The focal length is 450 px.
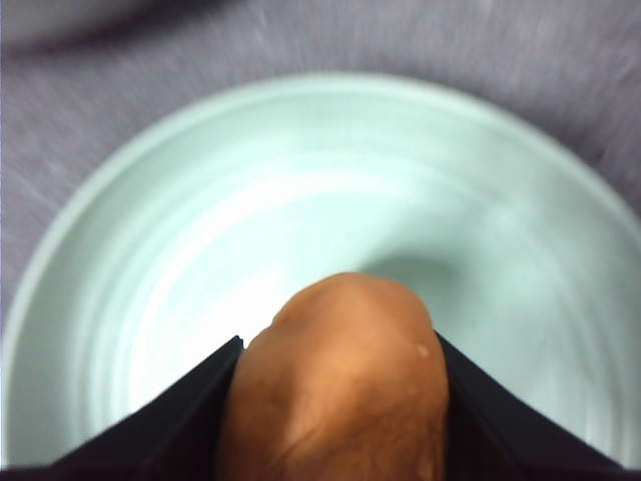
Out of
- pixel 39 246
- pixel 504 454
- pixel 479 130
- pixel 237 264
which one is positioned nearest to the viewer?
pixel 504 454

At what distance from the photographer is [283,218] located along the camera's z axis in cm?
15.0

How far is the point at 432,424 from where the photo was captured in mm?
84

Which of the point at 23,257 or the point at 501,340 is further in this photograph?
the point at 23,257

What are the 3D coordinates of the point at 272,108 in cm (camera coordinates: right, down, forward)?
(-1.7, -4.0, 13.7)

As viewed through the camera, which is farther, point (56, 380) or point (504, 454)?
point (56, 380)

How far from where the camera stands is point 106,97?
0.17m

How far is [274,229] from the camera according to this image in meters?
0.15

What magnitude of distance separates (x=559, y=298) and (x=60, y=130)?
18.5cm

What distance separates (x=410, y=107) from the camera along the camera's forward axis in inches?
5.14

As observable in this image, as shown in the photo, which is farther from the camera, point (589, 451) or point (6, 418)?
point (6, 418)

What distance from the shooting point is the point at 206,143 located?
14.1 centimetres

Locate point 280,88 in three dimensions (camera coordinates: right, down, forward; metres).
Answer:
(-0.014, -0.045, 0.134)

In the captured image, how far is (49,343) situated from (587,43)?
7.83 inches

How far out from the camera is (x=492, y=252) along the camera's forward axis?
0.459 feet

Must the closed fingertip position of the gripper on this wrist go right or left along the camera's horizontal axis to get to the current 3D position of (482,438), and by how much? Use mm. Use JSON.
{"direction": "right", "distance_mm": 25}

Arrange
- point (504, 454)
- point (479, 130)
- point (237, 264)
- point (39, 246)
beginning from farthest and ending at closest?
1. point (39, 246)
2. point (237, 264)
3. point (479, 130)
4. point (504, 454)

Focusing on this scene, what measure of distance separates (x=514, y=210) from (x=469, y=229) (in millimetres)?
14

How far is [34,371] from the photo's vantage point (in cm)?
14.2

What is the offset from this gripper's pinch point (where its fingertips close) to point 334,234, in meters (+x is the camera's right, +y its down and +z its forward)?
(0.001, -0.031, 0.025)

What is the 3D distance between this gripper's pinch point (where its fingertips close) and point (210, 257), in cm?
5.5

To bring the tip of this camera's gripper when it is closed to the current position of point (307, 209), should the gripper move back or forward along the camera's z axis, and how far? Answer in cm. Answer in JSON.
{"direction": "forward", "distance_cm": 2.5}

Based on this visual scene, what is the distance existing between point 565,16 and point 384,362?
5.39 inches

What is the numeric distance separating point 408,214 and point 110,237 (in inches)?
3.75

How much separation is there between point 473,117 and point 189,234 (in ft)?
0.31

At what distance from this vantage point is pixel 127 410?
0.15 metres

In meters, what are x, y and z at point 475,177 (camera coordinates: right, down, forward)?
(0.043, -0.018, 0.133)
